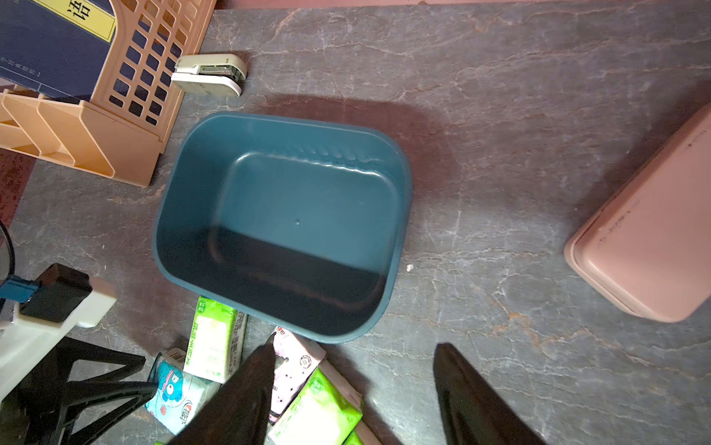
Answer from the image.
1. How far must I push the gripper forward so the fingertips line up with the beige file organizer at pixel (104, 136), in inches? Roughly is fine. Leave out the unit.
9
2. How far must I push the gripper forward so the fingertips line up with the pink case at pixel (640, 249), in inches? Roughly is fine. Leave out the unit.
3
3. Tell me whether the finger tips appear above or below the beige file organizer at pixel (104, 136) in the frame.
below
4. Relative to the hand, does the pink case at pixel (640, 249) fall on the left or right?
right
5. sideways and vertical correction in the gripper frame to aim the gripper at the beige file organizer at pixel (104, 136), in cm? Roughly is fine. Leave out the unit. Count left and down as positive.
(+29, -4)
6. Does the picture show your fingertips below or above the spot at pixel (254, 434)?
above
